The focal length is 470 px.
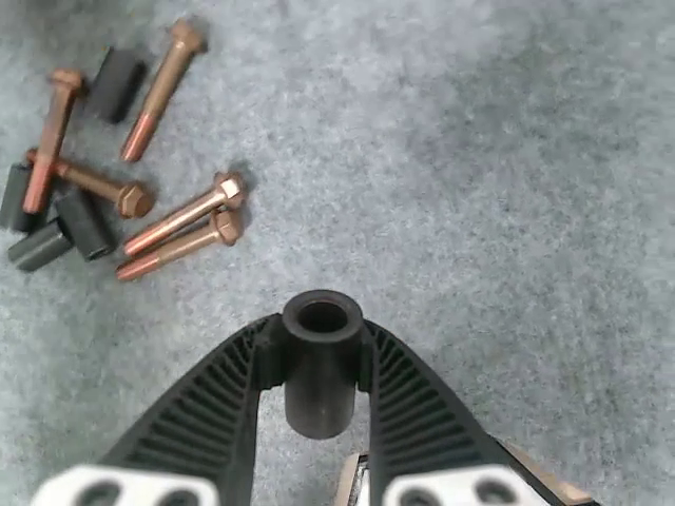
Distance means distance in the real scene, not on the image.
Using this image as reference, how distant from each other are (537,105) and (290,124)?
0.121 metres

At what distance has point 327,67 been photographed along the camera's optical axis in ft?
0.780

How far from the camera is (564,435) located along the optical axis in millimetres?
241

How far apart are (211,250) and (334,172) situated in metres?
0.078

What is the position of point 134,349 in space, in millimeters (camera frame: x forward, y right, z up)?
(265, -119, -53)

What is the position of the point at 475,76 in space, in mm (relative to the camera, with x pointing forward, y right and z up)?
(230, 61, 85)

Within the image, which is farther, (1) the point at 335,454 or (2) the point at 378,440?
(1) the point at 335,454

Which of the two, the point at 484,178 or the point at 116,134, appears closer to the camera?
the point at 484,178

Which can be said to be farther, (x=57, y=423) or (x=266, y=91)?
(x=57, y=423)

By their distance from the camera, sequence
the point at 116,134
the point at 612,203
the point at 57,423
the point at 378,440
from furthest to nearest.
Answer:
the point at 57,423 → the point at 116,134 → the point at 612,203 → the point at 378,440

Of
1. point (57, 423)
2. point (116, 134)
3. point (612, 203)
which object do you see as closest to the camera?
point (612, 203)

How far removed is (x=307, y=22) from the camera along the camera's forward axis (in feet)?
0.777

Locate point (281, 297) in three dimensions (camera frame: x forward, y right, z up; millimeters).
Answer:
(252, -36, -24)

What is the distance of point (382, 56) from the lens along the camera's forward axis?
0.234 m

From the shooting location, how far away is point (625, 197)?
0.227 metres

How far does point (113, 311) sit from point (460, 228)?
193 millimetres

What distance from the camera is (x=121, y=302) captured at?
0.865ft

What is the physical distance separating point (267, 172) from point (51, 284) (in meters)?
0.140

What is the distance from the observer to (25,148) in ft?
0.859

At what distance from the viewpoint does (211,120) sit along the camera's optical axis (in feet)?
0.812

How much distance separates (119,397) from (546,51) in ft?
0.943

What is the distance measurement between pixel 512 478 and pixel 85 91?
269 millimetres

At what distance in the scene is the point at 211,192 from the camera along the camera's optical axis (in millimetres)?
239
